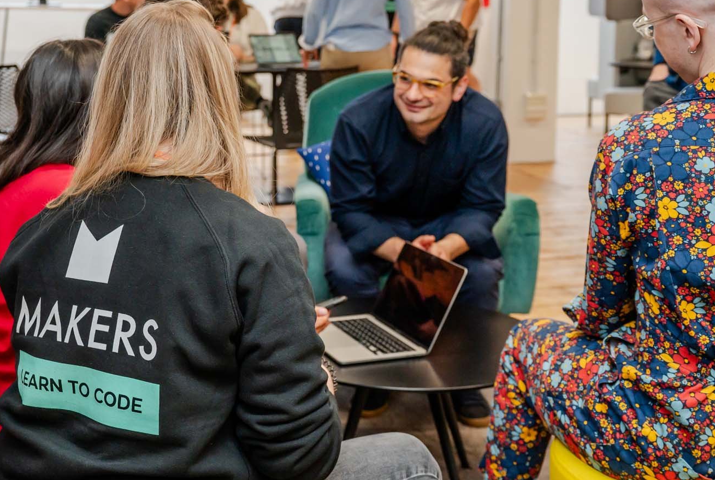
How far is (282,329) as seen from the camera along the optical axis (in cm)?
114

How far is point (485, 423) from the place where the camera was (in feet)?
8.95

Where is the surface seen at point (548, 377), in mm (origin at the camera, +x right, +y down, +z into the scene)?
(333, 241, 1645)

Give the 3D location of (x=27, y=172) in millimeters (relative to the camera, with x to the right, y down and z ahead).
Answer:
(-554, -113, 1574)

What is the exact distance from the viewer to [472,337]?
229 centimetres

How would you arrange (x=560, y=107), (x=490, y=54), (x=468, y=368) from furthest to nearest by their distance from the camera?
(x=560, y=107) → (x=490, y=54) → (x=468, y=368)

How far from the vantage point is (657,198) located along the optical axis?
54.9 inches

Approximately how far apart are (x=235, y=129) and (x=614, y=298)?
0.72 m

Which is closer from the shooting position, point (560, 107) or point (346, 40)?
point (346, 40)

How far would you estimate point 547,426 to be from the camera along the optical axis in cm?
168

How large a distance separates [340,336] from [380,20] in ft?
11.0

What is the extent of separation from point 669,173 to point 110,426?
33.8 inches

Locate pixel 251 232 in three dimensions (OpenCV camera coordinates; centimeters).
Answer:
(-13, -1, 115)

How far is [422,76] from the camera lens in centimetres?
278

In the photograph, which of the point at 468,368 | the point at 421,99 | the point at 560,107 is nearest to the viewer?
the point at 468,368

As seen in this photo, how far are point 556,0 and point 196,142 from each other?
6.29 m

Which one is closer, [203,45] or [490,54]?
[203,45]

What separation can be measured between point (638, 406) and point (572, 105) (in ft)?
30.3

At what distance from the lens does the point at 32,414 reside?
1198 mm

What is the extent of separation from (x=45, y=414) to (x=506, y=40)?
6.29 metres

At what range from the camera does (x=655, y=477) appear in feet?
4.86

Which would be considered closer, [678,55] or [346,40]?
[678,55]

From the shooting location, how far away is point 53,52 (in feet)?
5.37
